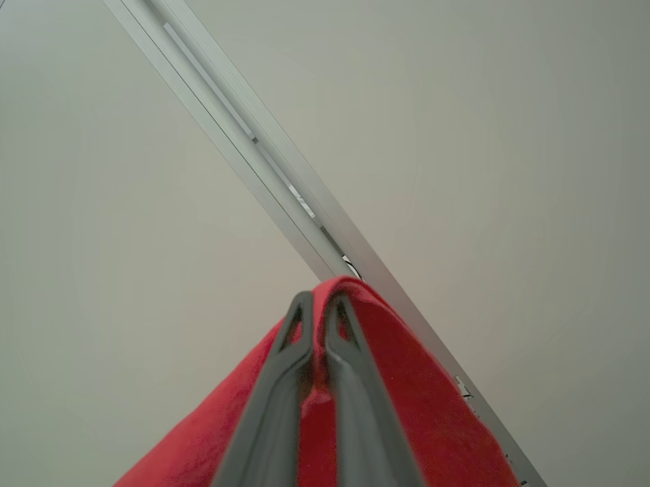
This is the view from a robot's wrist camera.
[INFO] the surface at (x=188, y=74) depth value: 37 cm
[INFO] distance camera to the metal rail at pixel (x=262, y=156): 38 cm
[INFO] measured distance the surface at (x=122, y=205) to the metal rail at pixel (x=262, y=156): 19 cm
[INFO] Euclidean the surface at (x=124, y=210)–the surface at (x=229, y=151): 15 cm
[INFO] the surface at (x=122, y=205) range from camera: 41 cm
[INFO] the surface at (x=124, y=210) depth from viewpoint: 41 cm
